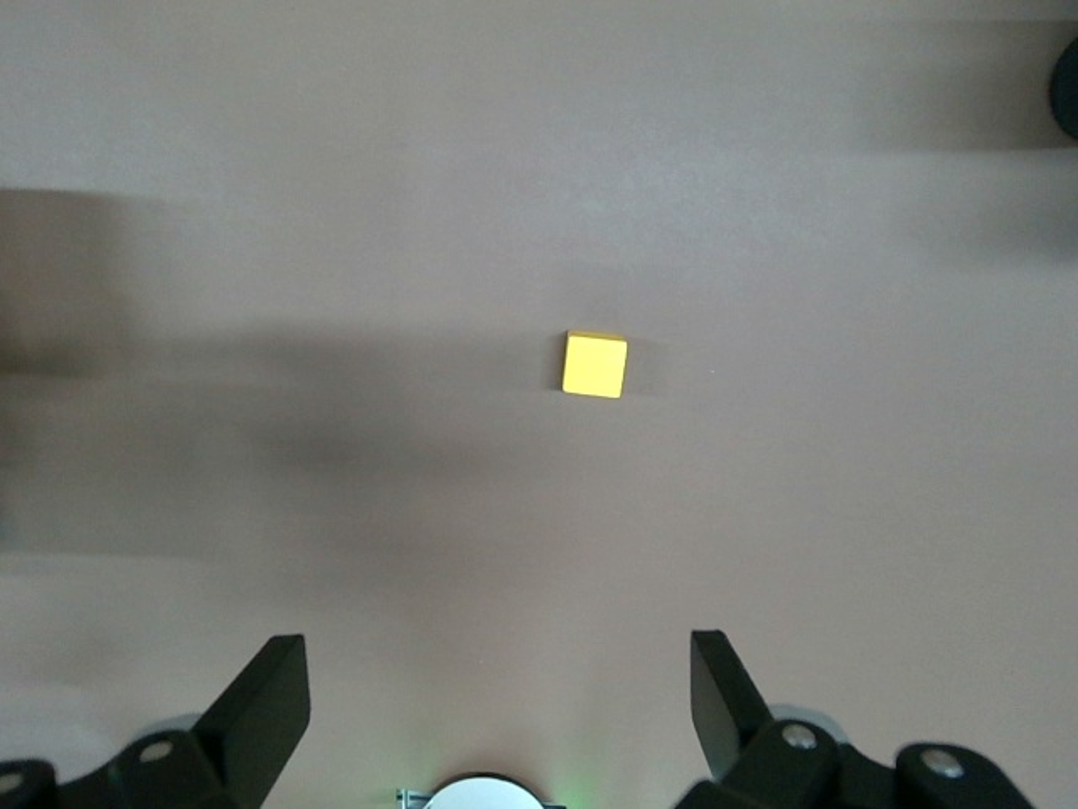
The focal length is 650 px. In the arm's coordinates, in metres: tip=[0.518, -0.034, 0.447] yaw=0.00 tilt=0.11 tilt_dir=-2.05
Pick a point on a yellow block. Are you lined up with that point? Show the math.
Yellow block: pixel (597, 358)
Going straight down, the gripper lands at: (550, 369)
Gap right in the image ≈ 0.041 m
Gap up in the image ≈ 0.017 m
Image right, in the arm's axes = (cos(yaw), sin(yaw)) = (cos(0.00), sin(0.00)) = (1.000, 0.000)
Image up, in the arm's axes = (-sin(yaw), cos(yaw)) = (0.000, 1.000)
Move = gap right * image right + gap up * image up = 0.041 * (1.000, 0.000) + 0.017 * (0.000, 1.000) = (0.041, 0.017) m
Goal = tip + move = (0.518, -0.034) + (0.041, 0.017) = (0.559, -0.017) m
Length of the move = sqrt(0.041^2 + 0.017^2) = 0.044 m
Lined up (within 0.02 m)? 0.044 >= 0.02, so no
